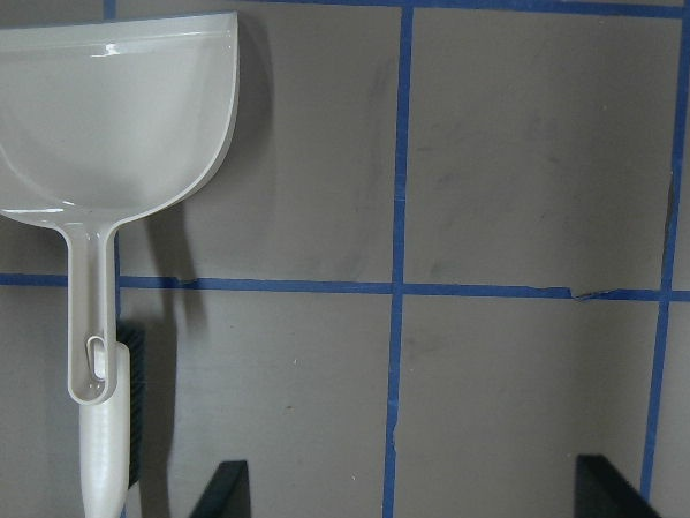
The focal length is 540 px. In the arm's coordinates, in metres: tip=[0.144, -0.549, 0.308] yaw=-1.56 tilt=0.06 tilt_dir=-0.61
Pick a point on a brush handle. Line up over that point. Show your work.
Brush handle: at (104, 421)
Going straight down, the gripper lands at: (376, 325)
Offset right in the image ≈ -0.213 m
Offset up in the image ≈ -0.061 m
Image right, in the arm's axes = (cos(yaw), sin(yaw)) = (cos(-1.56), sin(-1.56)) = (0.011, -1.000)
Image up, in the arm's axes = (-sin(yaw), cos(yaw)) = (1.000, 0.011)
Move = offset right × image right + offset up × image up = -0.213 × (0.011, -1.000) + (-0.061) × (1.000, 0.011) = (-0.063, 0.212) m
New position = tip + move = (0.144, -0.549) + (-0.063, 0.212) = (0.081, -0.337) m
Length of the move = √((-0.063)² + 0.212²) = 0.221 m
Already lined up (within 0.02 m)? 0.221 ≥ 0.02, so no
